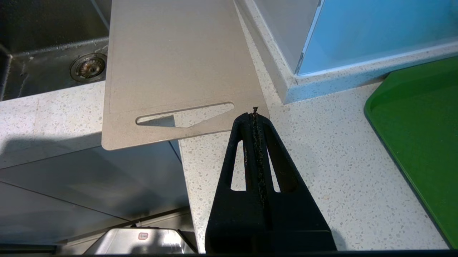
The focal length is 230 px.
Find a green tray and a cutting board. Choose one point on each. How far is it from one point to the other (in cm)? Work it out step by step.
Green tray: pixel (410, 108), depth ~ 36.8 cm
Cutting board: pixel (180, 67), depth ~ 39.7 cm
Offset in the image plane ~ 38.3 cm
Depth offset = 39.7 - 36.8 = 2.9 cm
Distance = sqrt(offset in the image plane**2 + depth offset**2) = sqrt(38.3**2 + 2.9**2) = 38.4 cm
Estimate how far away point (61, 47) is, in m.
0.745
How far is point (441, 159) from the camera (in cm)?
32.7
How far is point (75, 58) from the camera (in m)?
0.734
